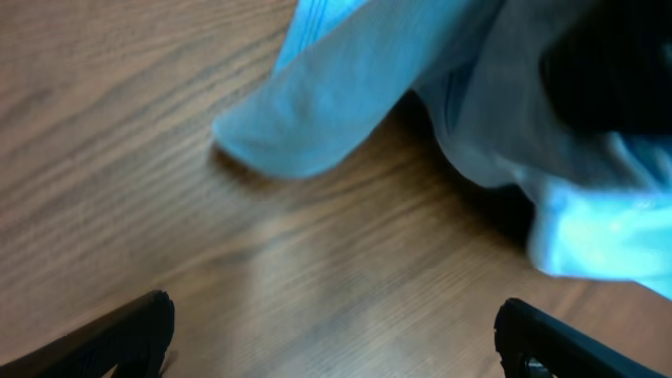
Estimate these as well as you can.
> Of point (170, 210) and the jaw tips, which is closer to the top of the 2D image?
point (170, 210)
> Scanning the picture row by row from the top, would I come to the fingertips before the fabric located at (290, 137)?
no
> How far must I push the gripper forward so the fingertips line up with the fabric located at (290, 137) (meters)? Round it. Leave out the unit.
0.11
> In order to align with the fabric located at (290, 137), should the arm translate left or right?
left
